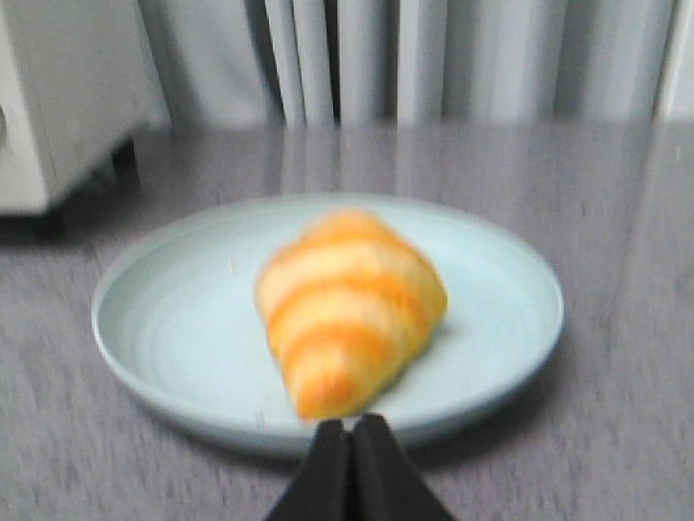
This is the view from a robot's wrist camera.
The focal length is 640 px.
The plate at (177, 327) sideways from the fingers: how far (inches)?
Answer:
3.2 in left, roughly.
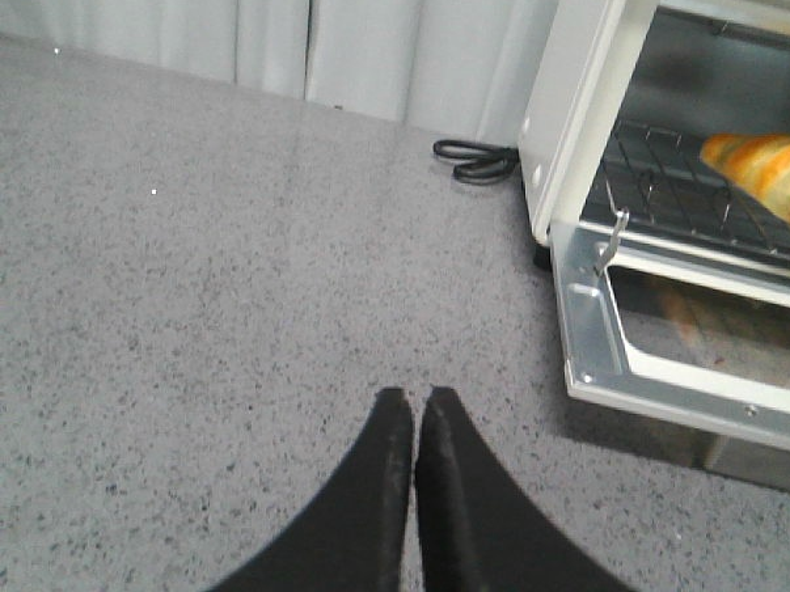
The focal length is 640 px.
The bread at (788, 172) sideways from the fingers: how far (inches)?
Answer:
8.9 in right, roughly.
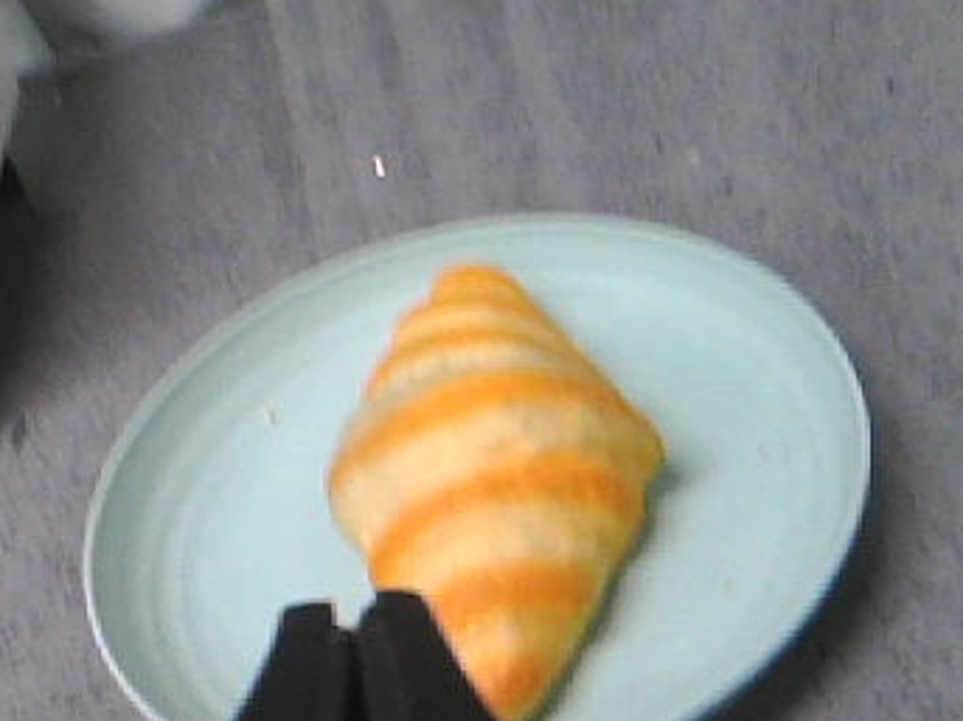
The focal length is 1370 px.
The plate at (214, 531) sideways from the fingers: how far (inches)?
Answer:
1.6 in left, roughly.
